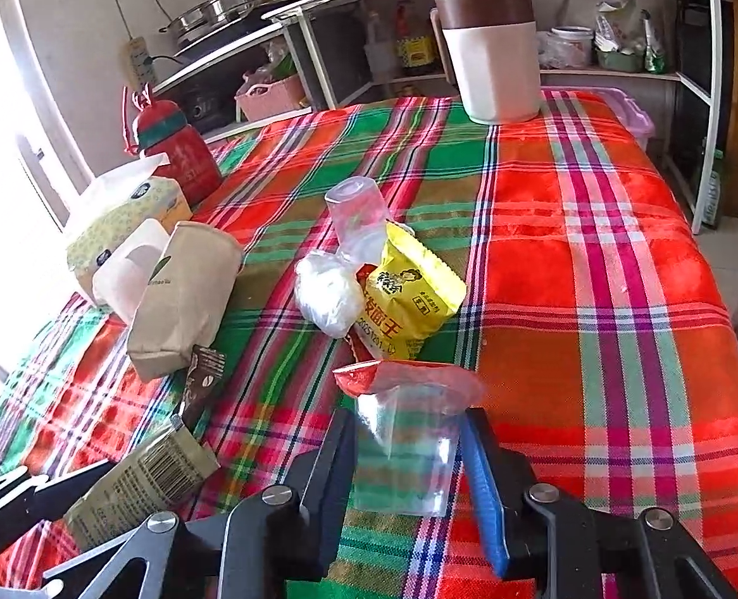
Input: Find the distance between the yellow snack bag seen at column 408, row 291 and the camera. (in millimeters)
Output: 146 millimeters
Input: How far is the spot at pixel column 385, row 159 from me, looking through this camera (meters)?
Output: 0.313 meters
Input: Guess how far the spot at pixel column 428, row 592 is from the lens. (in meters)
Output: 0.090 meters
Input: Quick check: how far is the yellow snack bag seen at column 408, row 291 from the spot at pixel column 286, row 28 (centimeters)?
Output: 99.0 centimeters
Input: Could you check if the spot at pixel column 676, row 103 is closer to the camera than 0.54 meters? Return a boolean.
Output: false
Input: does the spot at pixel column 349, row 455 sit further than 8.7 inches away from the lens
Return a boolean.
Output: false
